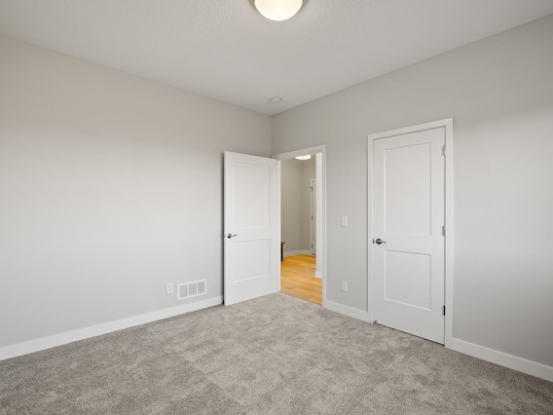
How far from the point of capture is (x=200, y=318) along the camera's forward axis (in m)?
3.44

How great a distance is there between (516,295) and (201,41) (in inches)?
134

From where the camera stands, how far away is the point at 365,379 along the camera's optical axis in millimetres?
2222

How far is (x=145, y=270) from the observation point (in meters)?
3.30

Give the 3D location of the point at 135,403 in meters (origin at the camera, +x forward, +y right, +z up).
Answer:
(1.92, -0.93, -1.29)

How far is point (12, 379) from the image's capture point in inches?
85.4

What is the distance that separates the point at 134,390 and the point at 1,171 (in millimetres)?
2123

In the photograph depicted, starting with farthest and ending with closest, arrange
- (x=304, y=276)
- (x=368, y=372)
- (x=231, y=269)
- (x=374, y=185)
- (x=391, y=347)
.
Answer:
(x=304, y=276) > (x=231, y=269) > (x=374, y=185) > (x=391, y=347) > (x=368, y=372)

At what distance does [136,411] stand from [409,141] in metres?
3.21

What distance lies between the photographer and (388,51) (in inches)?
109

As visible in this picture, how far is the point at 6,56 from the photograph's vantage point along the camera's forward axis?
249 cm

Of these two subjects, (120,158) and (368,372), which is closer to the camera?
(368,372)

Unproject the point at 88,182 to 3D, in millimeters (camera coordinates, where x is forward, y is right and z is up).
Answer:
(2901, -1886, 249)

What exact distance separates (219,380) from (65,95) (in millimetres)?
2917

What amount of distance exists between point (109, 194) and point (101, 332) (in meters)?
1.42

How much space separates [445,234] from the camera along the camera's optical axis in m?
2.79

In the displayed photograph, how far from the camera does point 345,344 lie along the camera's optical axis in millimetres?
2803

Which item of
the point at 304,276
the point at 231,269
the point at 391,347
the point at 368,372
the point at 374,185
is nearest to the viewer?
the point at 368,372

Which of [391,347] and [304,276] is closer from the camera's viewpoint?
[391,347]

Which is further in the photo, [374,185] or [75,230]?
[374,185]

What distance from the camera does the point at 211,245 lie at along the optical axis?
12.9ft

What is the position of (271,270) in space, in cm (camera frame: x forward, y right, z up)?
(448, -9, -96)

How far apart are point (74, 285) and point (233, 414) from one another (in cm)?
203
